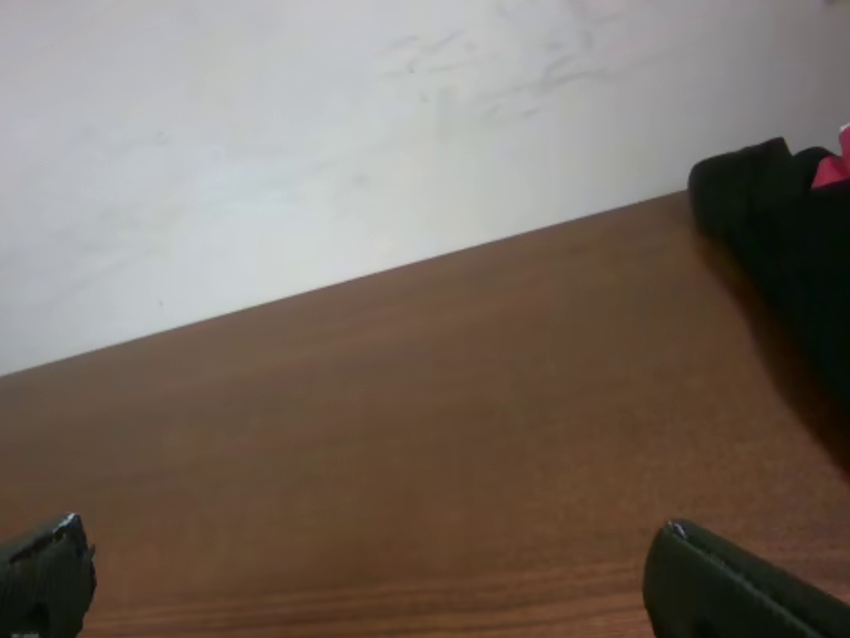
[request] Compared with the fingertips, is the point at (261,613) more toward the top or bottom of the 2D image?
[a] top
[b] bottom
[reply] [b]
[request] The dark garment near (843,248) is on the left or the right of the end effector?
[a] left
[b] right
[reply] [b]
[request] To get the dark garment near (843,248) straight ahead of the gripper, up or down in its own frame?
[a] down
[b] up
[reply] [a]
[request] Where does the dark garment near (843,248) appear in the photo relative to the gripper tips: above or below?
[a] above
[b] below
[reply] [a]
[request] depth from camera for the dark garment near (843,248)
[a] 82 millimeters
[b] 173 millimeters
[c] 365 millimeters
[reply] [c]
